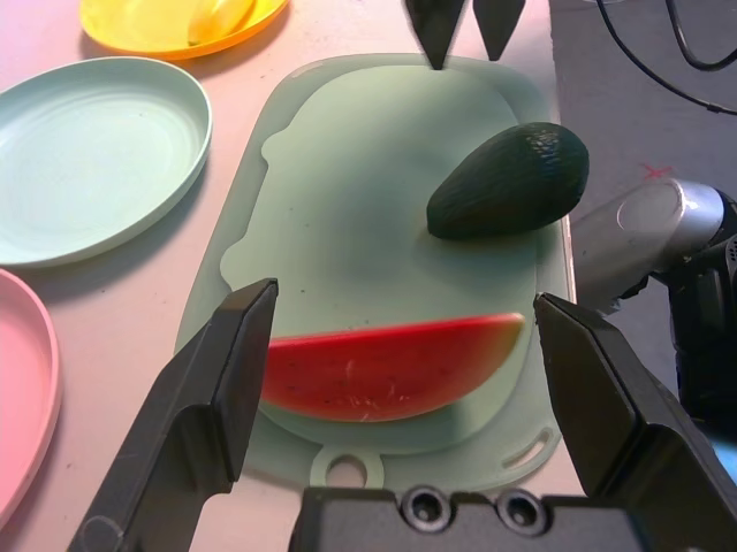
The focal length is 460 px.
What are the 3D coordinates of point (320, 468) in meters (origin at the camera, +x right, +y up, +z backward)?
(-0.021, -0.085, -0.203)

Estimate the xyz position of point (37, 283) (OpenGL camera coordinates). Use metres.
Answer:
(-0.201, -0.003, -0.274)

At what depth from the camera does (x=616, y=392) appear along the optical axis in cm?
8.4

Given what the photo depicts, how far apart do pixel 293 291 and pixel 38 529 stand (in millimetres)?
161

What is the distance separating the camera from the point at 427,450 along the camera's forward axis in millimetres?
210

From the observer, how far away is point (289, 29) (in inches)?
15.96

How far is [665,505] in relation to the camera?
0.251 feet

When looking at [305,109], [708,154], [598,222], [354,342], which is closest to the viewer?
[354,342]

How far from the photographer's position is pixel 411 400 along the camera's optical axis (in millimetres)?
176

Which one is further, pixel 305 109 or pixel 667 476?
pixel 305 109

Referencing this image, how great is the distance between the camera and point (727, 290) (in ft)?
1.211

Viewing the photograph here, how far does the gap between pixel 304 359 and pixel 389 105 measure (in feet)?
0.810

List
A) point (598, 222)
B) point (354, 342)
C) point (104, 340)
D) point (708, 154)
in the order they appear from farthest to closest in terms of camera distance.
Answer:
point (708, 154), point (598, 222), point (104, 340), point (354, 342)

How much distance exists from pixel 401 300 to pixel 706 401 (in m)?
0.306

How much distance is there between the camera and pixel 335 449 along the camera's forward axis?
20.8 centimetres

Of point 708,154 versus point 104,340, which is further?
point 708,154

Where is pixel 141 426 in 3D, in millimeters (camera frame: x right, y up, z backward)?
(-38, -25, -76)

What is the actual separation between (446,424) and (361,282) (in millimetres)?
95

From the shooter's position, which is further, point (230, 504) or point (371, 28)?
point (371, 28)

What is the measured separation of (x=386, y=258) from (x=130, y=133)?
214mm

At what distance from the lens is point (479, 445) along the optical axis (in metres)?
0.211

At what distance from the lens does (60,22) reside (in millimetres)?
423

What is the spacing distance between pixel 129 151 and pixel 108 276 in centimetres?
10.1
